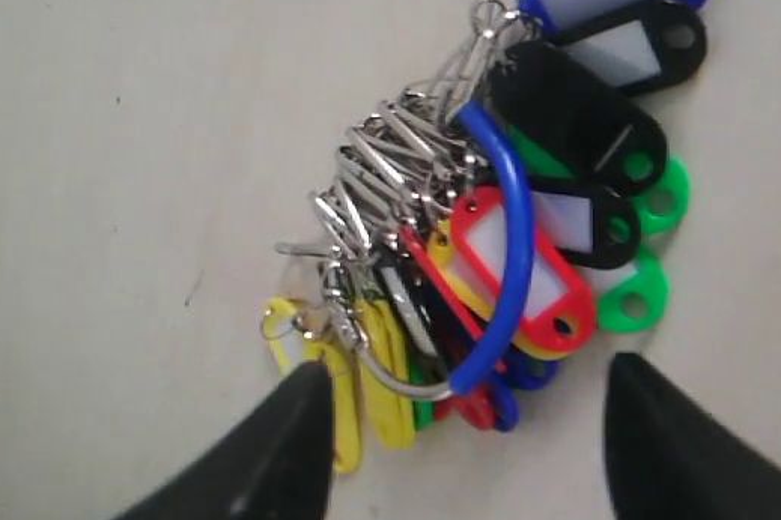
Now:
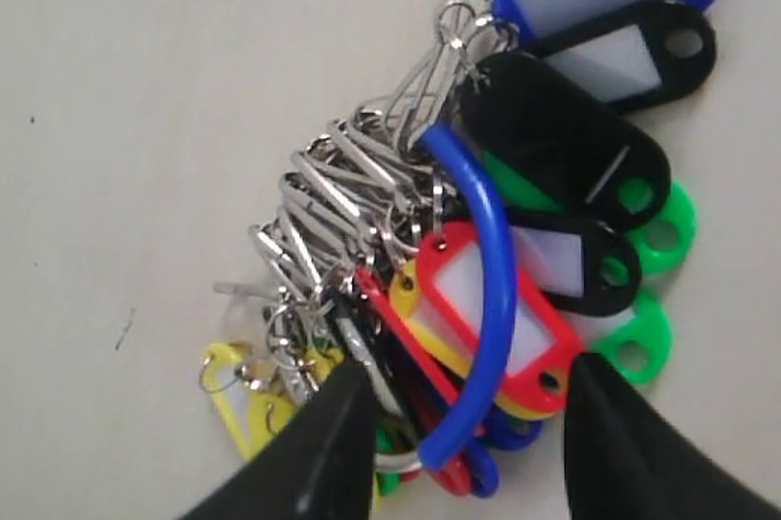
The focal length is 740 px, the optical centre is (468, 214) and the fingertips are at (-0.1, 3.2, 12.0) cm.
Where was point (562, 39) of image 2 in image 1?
[578, 31]
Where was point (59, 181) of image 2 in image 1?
[141, 155]
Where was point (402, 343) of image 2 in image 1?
[438, 290]
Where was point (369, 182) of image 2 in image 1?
[412, 154]
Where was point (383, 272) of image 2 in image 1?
[422, 233]
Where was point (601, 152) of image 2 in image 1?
[608, 129]
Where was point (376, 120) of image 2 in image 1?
[420, 101]
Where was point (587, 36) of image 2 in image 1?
[599, 29]
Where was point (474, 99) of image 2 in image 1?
[503, 82]
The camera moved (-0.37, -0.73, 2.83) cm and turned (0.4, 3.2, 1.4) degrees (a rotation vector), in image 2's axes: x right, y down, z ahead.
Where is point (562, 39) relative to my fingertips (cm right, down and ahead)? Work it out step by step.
In image 1: (578, 31)
Lens distortion: small
Without the rotation = (578, 31) rotated by (-0.4, -3.2, -1.4) degrees = (532, 36)
Parallax in x = 532 - 562 = -30 px
Pixels from centre = 532 - 468 = 64 px
Depth = (focal length * move right - pixels from centre * move ahead) / parallax = (740 * (-0.37) - 64 * 2.83) / (-30) = (-273.8 - 181.12) / (-30) = -454.92 / (-30) = 15.2 cm
Right of the camera = (x - centre x) * depth / focal length = (562 - 468) * 15.2 / 740 = 1.9 cm
Down from the camera = (y - centre y) * depth / focal length = (39 - 214) * 15.2 / 740 = -3.6 cm
From the fingertips = (right, down, depth) - fingertips = (1.9, -3.6, 15.2) - (-0.1, 3.2, 12.0) = (2.0, -6.8, 3.2) cm
Between the fingers? no
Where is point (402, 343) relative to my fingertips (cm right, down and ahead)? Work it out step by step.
In image 1: (438, 290)
Lens distortion: small
Without the rotation = (438, 290) rotated by (-0.4, -3.2, -1.4) degrees = (398, 297)
Parallax in y = 297 - 343 = -46 px
Pixels from centre = 297 - 214 = 83 px
Depth = (focal length * move down - pixels from centre * move ahead) / parallax = (740 * (-0.73) - 83 * 2.83) / (-46) = (-540.2 - 234.89) / (-46) = -775.09 / (-46) = 16.8 cm
Right of the camera = (x - centre x) * depth / focal length = (402 - 468) * 16.8 / 740 = -1.5 cm
Down from the camera = (y - centre y) * depth / focal length = (343 - 214) * 16.8 / 740 = 2.9 cm
From the fingertips = (right, down, depth) - fingertips = (-1.5, 2.9, 16.8) - (-0.1, 3.2, 12.0) = (-1.4, -0.3, 4.8) cm
Between the fingers? no
